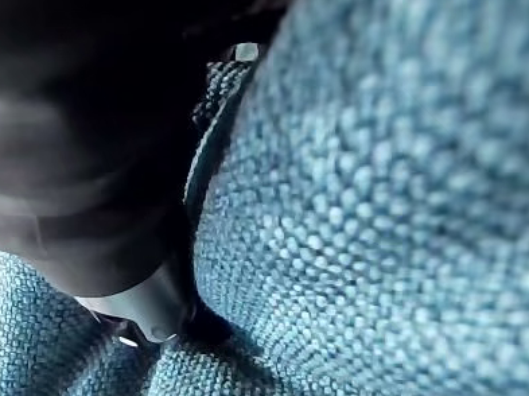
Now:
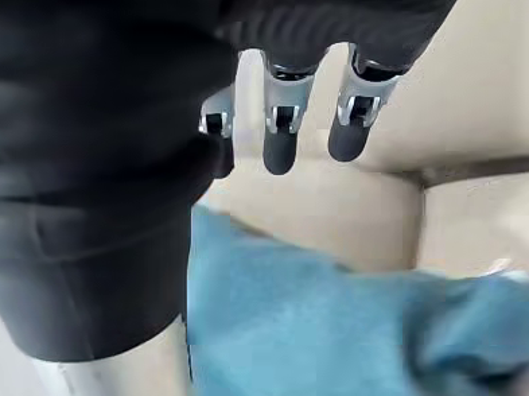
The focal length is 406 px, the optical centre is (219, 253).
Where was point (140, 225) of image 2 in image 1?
on the gripper
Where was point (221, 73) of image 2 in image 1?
on the gripper
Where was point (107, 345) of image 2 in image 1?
on the gripper
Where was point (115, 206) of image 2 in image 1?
on the gripper
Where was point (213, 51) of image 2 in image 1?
on the gripper
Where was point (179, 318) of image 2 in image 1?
on the gripper
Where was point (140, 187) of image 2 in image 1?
on the gripper
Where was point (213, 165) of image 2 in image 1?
on the gripper
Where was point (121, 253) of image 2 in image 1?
on the gripper
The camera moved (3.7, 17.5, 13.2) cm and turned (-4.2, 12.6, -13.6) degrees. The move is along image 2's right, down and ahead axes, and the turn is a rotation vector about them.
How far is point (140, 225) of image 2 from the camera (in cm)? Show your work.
In image 1: it moves with the camera, so can't triangulate
Depth by eye: about 7.1 cm
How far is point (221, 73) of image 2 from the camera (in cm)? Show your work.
In image 1: it moves with the camera, so can't triangulate
Depth by eye: about 6.5 cm
